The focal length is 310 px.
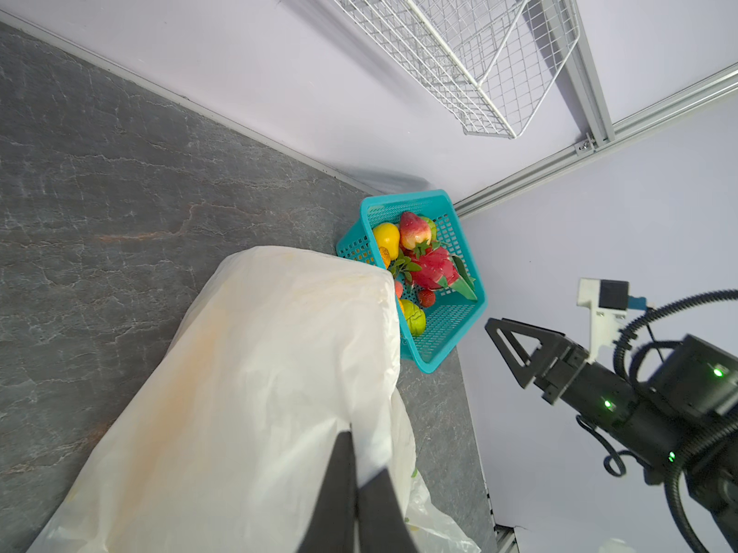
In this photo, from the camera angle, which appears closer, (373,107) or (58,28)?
(58,28)

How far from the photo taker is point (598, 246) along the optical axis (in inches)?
27.24

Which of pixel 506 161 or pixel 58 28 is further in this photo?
pixel 506 161

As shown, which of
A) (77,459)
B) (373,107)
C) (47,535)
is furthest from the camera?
(373,107)

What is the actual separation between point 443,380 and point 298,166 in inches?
19.92

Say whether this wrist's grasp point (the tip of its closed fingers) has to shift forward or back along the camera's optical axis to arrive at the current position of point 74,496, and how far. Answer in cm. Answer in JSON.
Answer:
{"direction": "forward", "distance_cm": 13.4}

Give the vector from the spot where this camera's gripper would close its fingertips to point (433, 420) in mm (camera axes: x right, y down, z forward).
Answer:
(131, 215, 529)

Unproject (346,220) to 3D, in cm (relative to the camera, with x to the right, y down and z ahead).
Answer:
(-4.5, -9.9, 58.7)

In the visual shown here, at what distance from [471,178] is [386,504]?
793mm

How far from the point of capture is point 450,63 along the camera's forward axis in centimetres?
25.7

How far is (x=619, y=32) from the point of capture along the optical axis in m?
0.460

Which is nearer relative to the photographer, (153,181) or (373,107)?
(153,181)

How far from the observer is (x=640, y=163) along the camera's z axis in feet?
2.172

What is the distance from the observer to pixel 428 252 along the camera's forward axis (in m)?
0.627

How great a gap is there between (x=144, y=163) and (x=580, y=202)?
81.8 cm

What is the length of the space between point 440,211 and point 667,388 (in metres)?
0.485

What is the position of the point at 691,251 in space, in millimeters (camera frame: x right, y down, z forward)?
(583, -43, 606)

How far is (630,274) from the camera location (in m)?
0.655

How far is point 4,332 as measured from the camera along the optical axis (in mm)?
227

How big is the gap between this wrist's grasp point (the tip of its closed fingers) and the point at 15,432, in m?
0.296

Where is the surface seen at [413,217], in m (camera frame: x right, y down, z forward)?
(0.082, -0.107, 0.605)

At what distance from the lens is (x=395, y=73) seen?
0.460 m

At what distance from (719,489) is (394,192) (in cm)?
64.2

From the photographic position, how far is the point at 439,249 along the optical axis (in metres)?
0.638

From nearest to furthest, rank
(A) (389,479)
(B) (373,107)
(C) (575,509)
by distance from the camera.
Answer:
(A) (389,479) → (B) (373,107) → (C) (575,509)

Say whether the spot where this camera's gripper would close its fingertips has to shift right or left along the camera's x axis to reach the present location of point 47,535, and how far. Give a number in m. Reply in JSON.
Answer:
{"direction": "left", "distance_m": 0.229}

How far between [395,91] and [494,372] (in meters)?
0.627
